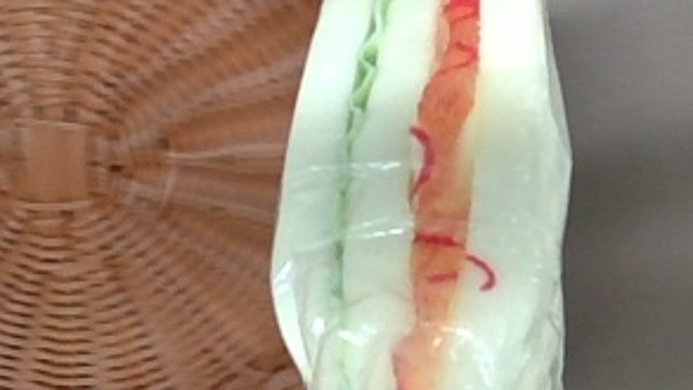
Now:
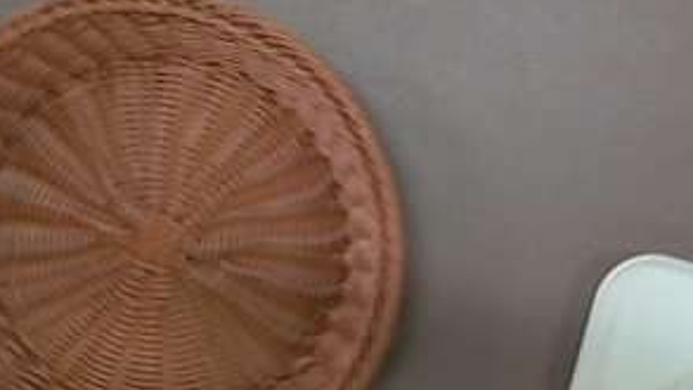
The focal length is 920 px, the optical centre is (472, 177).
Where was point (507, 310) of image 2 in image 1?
[637, 50]
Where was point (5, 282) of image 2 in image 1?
out of view
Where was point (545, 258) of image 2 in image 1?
out of view
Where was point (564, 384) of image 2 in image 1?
out of view
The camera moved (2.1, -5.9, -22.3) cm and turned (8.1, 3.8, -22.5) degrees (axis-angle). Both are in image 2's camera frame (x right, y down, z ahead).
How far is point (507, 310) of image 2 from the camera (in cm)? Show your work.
In image 1: (637, 50)
Lens distortion: small
Corrected for the turn = (637, 50) rotated by (-8.1, -3.8, 22.5) degrees = (586, 238)
Shift in x = 586 - 507 = 79 px
Pixels from centre = 586 - 472 = 114 px
Depth = (focal length · move right - pixels from centre · move ahead) / shift = (920 · 2.1 - 114 · (-22.3)) / 79 = (1932 - (-2542.2)) / 79 = 4474.2 / 79 = 56.6 cm
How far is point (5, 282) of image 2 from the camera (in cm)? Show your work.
In image 1: out of view, so can't triangulate
Estimated depth ≈ 55.0 cm
